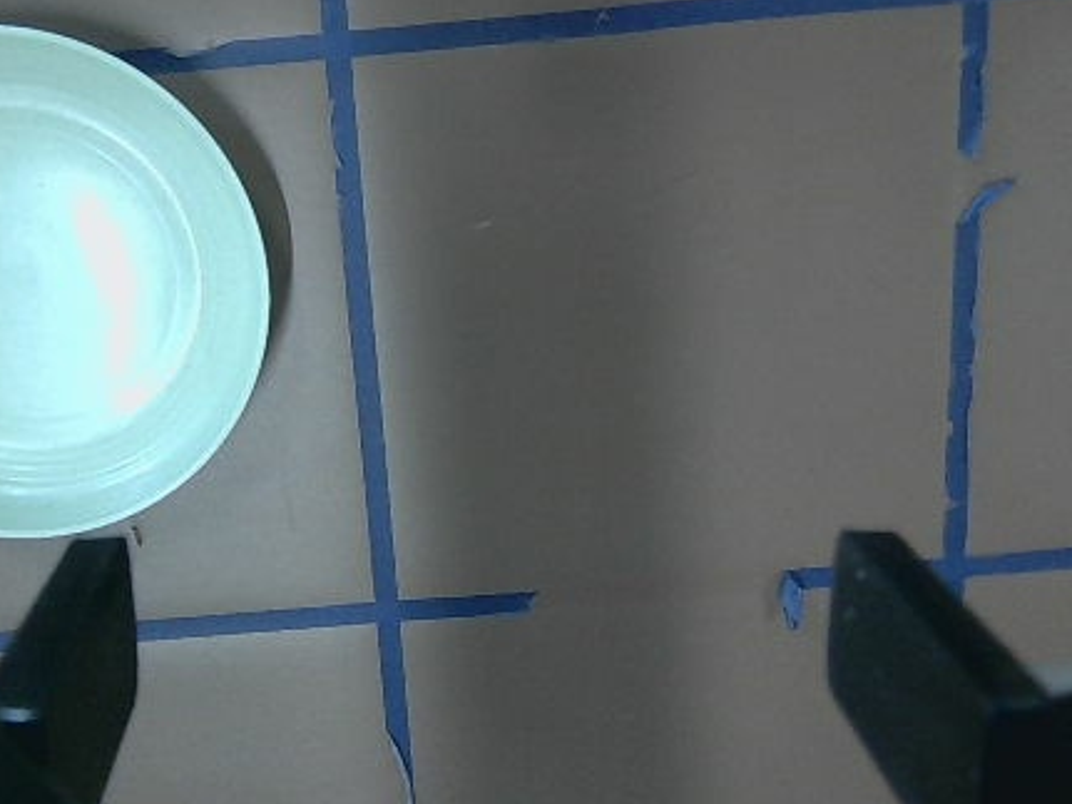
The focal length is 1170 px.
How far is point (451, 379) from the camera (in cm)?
46.6
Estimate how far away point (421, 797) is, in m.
0.514
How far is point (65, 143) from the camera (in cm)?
43.7
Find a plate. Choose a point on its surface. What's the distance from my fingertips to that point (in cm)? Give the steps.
Where the fingertips would meet: pixel (479, 566), depth ≈ 15.9 cm
Plate: pixel (3, 252), depth ≈ 44.9 cm
Ahead = object depth − fingertip depth = 44.9 − 15.9 = 29.0 cm
Right of the fingertips ≈ -16.2 cm
Down from the fingertips ≈ -5.1 cm
Distance = √(ahead² + right² + down²) = √(29.0² + (-16.2)² + (-5.1)²) = 33.6 cm
